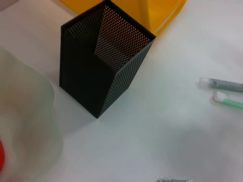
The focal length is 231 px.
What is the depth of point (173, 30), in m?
0.429
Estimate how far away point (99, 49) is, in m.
0.322
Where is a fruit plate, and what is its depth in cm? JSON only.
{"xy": [26, 114], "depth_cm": 26.2}
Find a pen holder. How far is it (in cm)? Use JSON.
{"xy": [103, 72], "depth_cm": 22.6}
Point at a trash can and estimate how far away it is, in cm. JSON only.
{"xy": [151, 11], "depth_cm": 42.6}
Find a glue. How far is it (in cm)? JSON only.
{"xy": [224, 85], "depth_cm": 37.8}
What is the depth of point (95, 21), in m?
0.269
